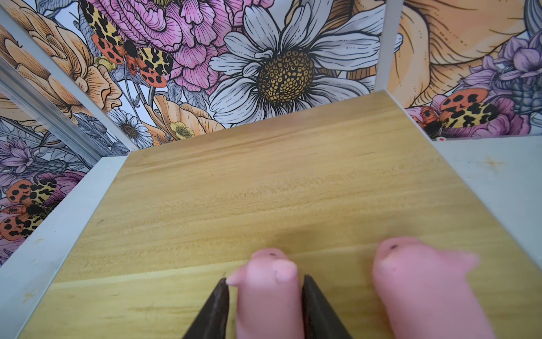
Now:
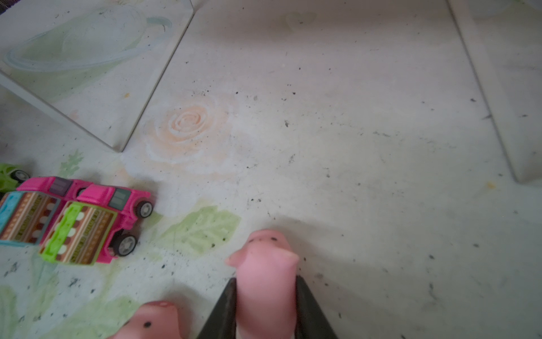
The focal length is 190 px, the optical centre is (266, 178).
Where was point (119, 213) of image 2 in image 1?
out of view
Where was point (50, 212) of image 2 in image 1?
out of view
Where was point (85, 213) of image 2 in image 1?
out of view
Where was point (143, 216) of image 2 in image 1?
out of view
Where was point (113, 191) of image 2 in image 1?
out of view
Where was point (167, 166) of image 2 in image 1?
out of view
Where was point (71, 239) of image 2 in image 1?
out of view
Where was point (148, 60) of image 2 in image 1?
hidden
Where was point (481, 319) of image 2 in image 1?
out of view
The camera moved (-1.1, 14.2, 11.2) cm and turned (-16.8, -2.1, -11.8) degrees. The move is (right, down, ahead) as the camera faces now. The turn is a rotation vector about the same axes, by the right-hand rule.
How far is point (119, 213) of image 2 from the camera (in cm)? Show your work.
Match in image 1: out of view, so can't triangulate
Depth ≈ 12.0 cm
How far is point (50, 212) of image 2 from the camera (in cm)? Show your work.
Match in image 1: out of view, so can't triangulate
Depth ≈ 12.6 cm
